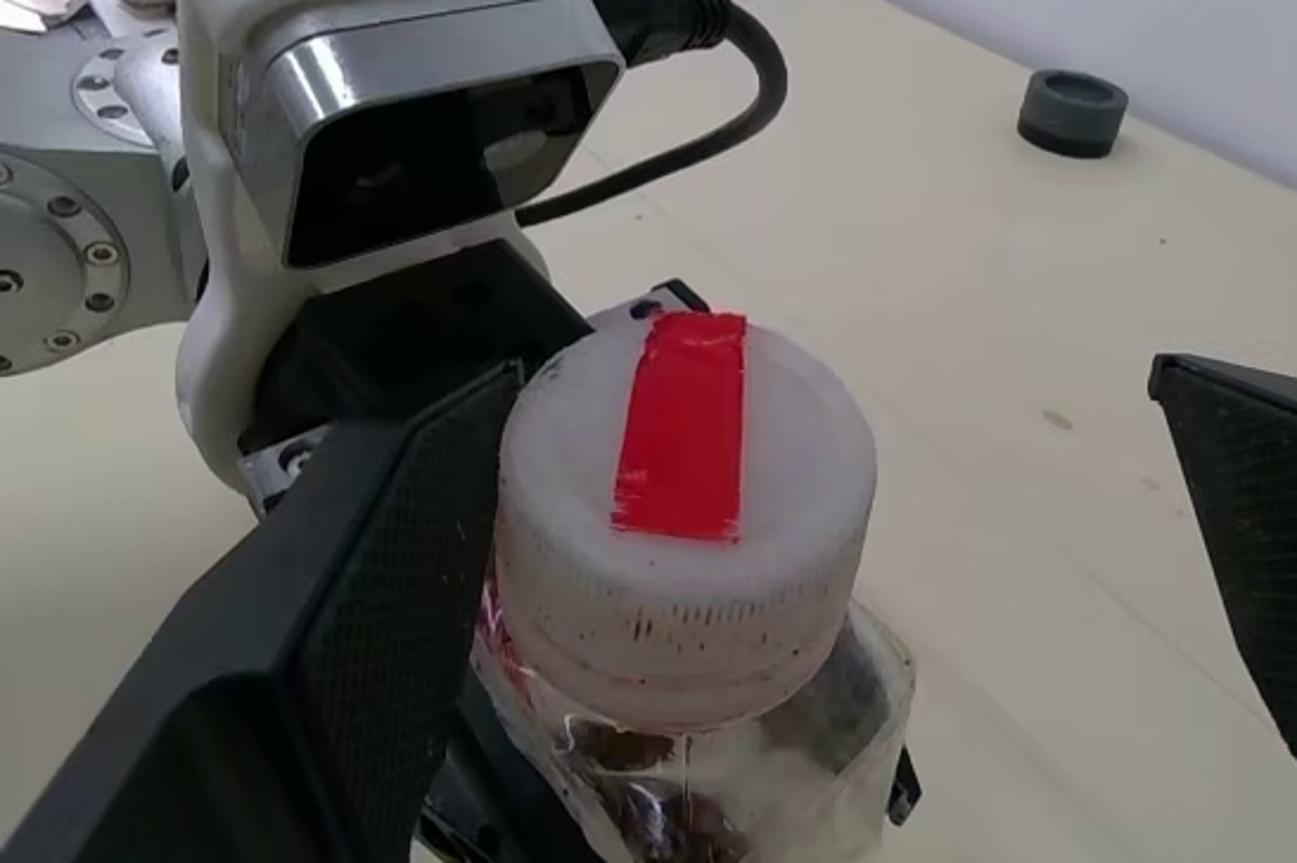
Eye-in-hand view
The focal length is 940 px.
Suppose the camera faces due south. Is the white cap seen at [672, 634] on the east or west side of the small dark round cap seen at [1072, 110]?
East
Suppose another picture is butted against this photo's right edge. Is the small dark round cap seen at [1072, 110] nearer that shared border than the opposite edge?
Yes
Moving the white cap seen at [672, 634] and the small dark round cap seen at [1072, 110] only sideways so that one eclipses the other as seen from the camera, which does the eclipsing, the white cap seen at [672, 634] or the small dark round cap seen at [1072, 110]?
The white cap
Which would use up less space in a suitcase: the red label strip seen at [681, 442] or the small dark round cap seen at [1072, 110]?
The red label strip
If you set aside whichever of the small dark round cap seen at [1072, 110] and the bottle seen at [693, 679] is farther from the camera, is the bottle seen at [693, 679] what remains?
Yes
